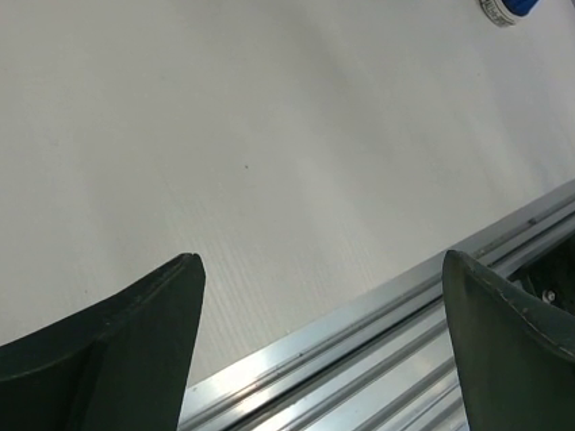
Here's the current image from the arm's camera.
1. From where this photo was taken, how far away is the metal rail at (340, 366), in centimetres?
37.6 cm or so.
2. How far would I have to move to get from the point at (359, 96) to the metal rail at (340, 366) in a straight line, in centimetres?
It comes to 22.2 cm.
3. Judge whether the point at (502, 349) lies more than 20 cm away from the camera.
No
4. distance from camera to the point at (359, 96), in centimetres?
About 44.7 cm from the camera.
